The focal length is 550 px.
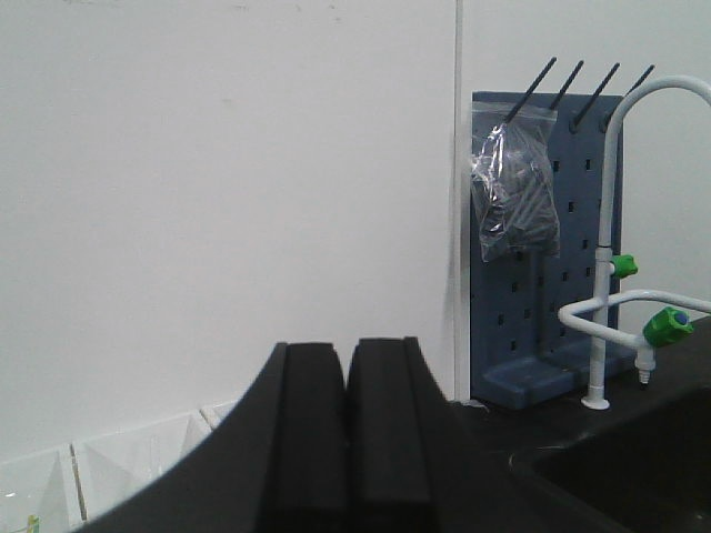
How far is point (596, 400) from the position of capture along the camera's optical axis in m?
0.966

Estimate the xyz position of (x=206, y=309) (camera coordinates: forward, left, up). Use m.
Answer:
(0.751, 0.187, -0.091)

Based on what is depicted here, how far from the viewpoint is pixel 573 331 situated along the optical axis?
1.126 meters

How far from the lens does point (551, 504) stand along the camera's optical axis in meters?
0.709

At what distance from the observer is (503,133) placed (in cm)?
93.2

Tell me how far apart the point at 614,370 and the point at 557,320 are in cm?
13.7

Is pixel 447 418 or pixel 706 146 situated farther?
pixel 706 146

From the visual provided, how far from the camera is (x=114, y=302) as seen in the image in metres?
0.690

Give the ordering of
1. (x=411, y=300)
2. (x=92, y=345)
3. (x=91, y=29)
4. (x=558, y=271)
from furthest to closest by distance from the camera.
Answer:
(x=558, y=271), (x=411, y=300), (x=92, y=345), (x=91, y=29)

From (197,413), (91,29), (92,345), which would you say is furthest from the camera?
(197,413)

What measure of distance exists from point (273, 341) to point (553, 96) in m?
0.651

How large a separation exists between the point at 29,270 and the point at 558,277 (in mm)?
900

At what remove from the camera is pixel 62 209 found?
64.7 cm

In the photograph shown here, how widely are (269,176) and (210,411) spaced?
13.20 inches

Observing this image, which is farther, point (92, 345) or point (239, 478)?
point (92, 345)

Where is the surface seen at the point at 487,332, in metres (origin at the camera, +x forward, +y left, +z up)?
(0.999, -0.262, -0.163)

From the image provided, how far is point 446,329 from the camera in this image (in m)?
0.984

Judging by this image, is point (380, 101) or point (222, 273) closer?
point (222, 273)

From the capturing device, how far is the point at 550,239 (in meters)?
0.957

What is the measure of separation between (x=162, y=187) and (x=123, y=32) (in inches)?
7.35

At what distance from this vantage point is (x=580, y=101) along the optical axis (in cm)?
104.2

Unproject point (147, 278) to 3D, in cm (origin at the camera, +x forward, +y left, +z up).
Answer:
(70.6, 25.1, -4.6)

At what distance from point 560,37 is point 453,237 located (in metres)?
0.428
